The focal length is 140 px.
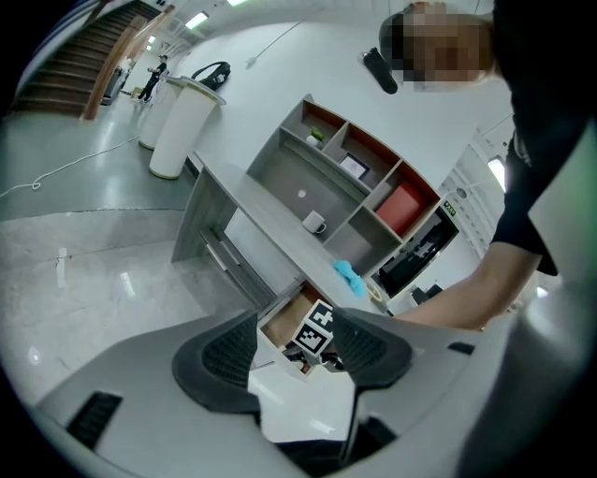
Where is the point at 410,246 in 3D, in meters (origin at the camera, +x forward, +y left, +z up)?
(3.023, -2.839, -0.193)

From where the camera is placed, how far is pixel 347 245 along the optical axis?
0.766 meters

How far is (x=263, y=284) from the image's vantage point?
0.786 metres

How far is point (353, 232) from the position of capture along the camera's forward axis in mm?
747

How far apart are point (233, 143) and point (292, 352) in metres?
1.396

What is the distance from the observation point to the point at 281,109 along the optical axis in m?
0.808

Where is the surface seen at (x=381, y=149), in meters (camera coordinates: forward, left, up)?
(0.566, -0.409, 0.445)

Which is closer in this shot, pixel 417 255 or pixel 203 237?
pixel 203 237

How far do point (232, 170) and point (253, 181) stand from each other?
5.22 inches

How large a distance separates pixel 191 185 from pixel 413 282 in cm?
442.8

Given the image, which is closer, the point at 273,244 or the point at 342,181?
the point at 273,244

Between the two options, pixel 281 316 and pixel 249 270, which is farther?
pixel 249 270

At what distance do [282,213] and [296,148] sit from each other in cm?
46.7

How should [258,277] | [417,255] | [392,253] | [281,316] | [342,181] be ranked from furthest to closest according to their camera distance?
[417,255] > [258,277] > [342,181] > [392,253] > [281,316]

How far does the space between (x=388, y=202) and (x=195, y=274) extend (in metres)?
1.287

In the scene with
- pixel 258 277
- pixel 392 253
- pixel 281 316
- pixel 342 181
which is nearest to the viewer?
pixel 281 316

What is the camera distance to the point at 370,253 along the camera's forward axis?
2.359ft

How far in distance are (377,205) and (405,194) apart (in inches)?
6.16

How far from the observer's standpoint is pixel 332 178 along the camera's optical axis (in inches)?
28.94

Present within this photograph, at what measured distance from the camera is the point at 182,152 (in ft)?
2.798

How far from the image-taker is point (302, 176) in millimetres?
807

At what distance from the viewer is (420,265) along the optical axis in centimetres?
277.9

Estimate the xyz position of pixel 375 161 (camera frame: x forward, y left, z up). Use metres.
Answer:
(0.654, -0.421, 0.425)
